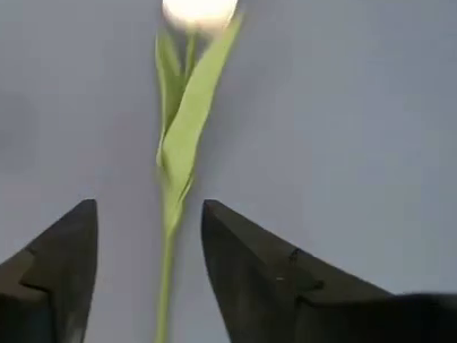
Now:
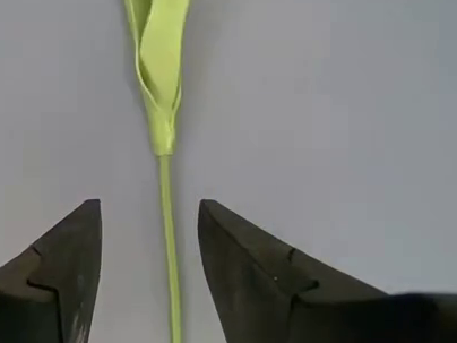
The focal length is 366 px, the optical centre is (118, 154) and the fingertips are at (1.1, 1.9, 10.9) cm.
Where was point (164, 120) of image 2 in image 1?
[173, 204]
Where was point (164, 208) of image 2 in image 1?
[164, 272]
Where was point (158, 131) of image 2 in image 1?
[167, 212]
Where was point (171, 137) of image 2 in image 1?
[177, 218]
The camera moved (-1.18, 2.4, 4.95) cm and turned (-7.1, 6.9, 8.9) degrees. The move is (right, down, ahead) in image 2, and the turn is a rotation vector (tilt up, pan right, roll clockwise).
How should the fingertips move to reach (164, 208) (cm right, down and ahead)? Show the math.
Match in image 1: (164, 272)
Lens distortion: small
Without the rotation = (164, 272) rotated by (7.1, -6.9, -8.9) degrees = (133, 218)
Disparity in x = 133 - 164 = -31 px
Pixels from centre = 133 - 118 = 15 px
Depth = (focal length * move right - pixels from centre * move ahead) / disparity = (366 * (-1.18) - 15 * 4.95) / (-31) = (-431.88 - 74.25) / (-31) = -506.13 / (-31) = 16.3 cm
Right of the camera = (x - centre x) * depth / focal length = (164 - 118) * 16.3 / 366 = 2.0 cm
Down from the camera = (y - centre y) * depth / focal length = (208 - 154) * 16.3 / 366 = 2.4 cm
From the fingertips = (right, down, depth) - fingertips = (2.0, 2.4, 16.3) - (1.1, 1.9, 10.9) = (0.9, 0.5, 5.4) cm
If I closed now, would that point be between the fingertips? no
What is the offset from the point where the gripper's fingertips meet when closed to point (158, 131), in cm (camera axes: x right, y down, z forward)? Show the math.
Match in image 1: (167, 212)
Lens distortion: small
Without the rotation = (167, 212) rotated by (7.1, -6.9, -8.9) degrees = (127, 161)
Disparity in x = 127 - 158 = -31 px
Pixels from centre = 127 - 118 = 9 px
Depth = (focal length * move right - pixels from centre * move ahead) / disparity = (366 * (-1.18) - 9 * 4.95) / (-31) = (-431.88 - 44.55) / (-31) = -476.43 / (-31) = 15.4 cm
Right of the camera = (x - centre x) * depth / focal length = (158 - 118) * 15.4 / 366 = 1.7 cm
Down from the camera = (y - centre y) * depth / focal length = (131 - 154) * 15.4 / 366 = -1.0 cm
From the fingertips = (right, down, depth) - fingertips = (1.7, -1.0, 15.4) - (1.1, 1.9, 10.9) = (0.6, -2.9, 4.5) cm
If I closed now, would that point be between the fingertips? no
